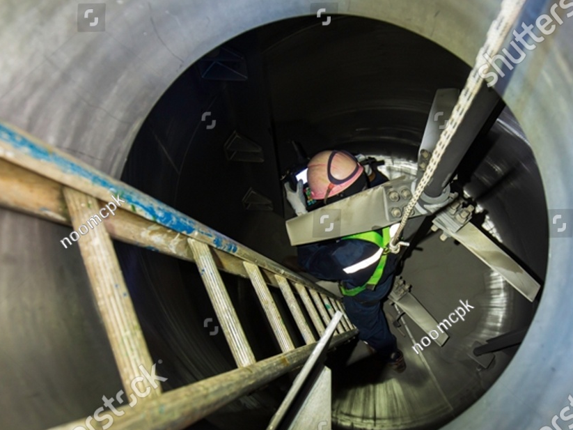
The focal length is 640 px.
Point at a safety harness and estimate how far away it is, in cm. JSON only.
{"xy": [368, 261], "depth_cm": 239.9}
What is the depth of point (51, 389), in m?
1.251
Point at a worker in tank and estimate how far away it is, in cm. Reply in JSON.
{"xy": [353, 254], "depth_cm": 239.9}
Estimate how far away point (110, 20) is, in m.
1.450
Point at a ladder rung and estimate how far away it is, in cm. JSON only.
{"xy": [109, 291], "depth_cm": 112.6}
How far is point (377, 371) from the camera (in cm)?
291.6
